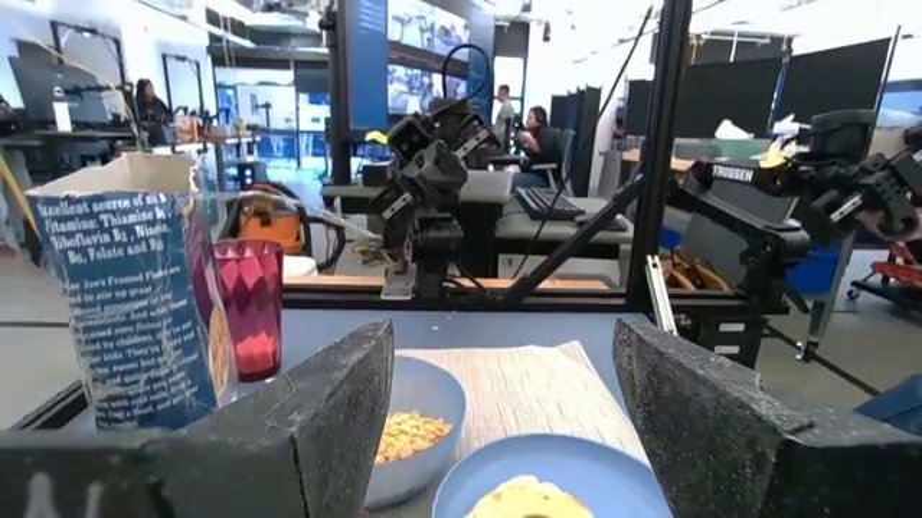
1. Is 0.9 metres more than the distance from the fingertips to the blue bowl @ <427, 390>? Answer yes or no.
Yes
